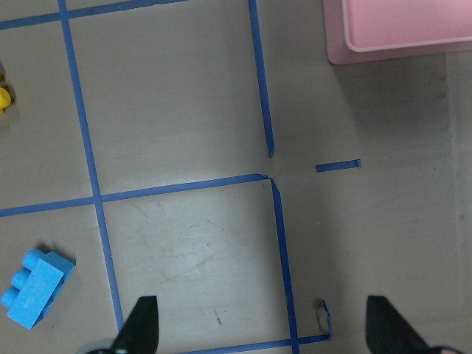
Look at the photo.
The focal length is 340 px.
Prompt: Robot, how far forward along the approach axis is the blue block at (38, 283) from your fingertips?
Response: 27 centimeters

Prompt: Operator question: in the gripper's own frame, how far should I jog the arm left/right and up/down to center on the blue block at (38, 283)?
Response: left 27 centimeters, down 11 centimeters

